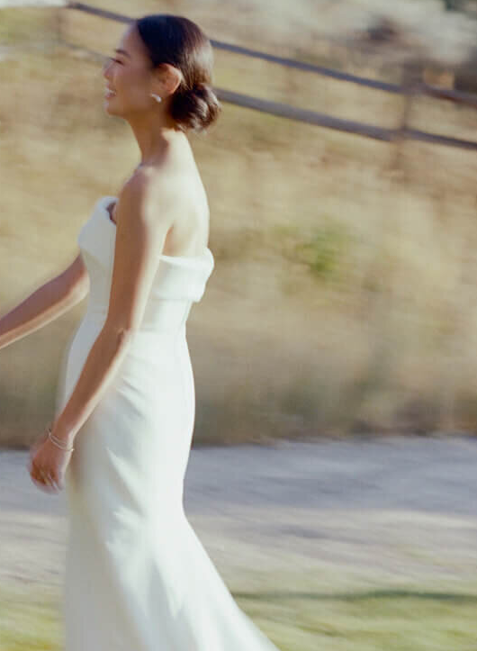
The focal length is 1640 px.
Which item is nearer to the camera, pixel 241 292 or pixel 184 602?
pixel 184 602

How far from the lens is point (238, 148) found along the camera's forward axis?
43.7ft

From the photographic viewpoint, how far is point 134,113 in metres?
3.15

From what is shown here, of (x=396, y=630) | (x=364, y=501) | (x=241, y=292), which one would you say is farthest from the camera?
(x=241, y=292)

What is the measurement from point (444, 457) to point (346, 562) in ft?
7.53

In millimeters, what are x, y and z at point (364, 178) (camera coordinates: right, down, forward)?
(1021, -1195, 13369)

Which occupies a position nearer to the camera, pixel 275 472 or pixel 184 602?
pixel 184 602

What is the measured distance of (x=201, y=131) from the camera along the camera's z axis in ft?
10.7

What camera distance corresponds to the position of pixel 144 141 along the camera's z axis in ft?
10.4

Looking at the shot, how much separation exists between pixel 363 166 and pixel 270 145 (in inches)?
30.9

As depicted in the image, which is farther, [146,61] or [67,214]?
[67,214]

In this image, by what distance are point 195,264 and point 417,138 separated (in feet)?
34.6

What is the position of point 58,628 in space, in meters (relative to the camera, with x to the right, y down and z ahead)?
(-0.54, 0.91, 4.94)

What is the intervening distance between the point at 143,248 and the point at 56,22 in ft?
35.5

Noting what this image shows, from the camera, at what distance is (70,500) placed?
325cm

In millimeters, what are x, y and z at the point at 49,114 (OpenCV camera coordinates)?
(-1485, -1659, 12815)

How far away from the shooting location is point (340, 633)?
5.20 m

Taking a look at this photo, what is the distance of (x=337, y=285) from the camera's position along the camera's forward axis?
11.6 metres

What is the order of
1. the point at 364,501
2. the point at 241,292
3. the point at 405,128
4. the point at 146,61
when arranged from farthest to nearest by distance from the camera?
the point at 405,128 → the point at 241,292 → the point at 364,501 → the point at 146,61

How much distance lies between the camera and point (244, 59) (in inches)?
569

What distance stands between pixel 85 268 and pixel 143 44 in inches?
19.5

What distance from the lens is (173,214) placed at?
10.2 ft

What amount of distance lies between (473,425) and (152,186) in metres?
6.25
